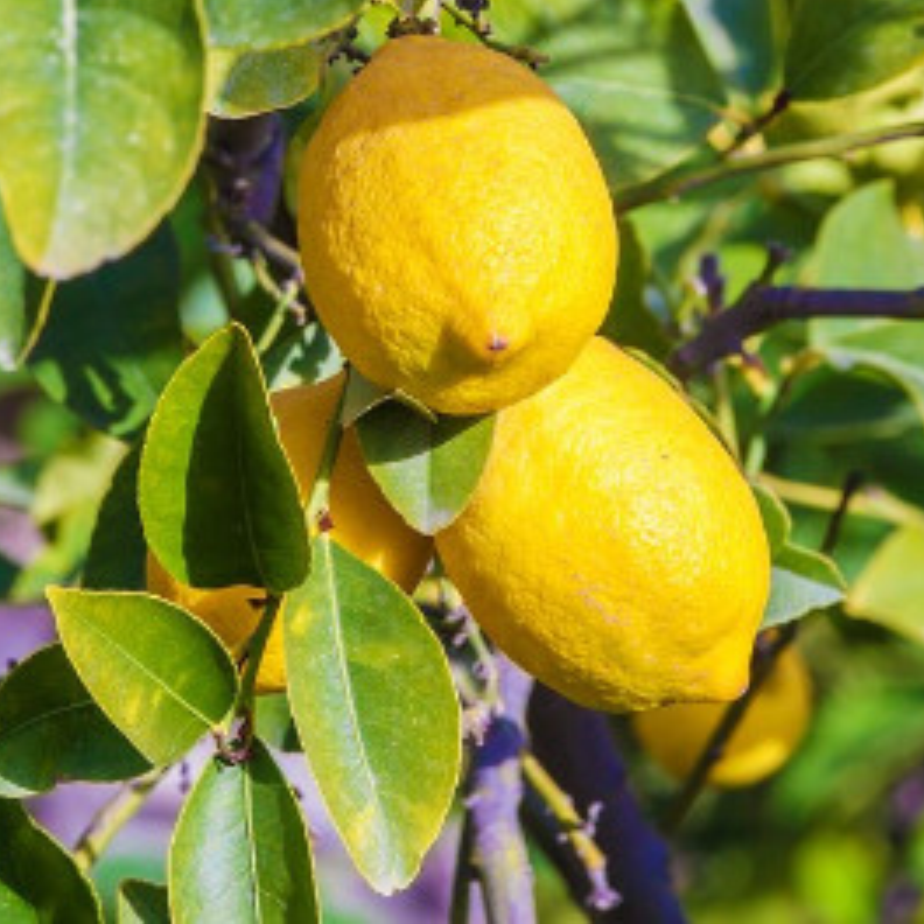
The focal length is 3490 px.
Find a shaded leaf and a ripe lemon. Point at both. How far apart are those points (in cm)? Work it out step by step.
Shaded leaf: pixel (372, 712), depth ≈ 73.6 cm
Ripe lemon: pixel (456, 225), depth ≈ 69.9 cm
Difference in the image plane ≈ 10.3 cm
Depth difference = 73.6 − 69.9 = 3.7 cm
Total distance = √(difference in the image plane² + depth difference²) = √(10.3² + 3.7²) = 10.9 cm
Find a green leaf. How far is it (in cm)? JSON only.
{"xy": [71, 75], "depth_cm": 63.2}
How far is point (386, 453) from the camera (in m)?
0.741
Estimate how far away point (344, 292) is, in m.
0.709
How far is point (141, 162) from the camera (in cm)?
62.3
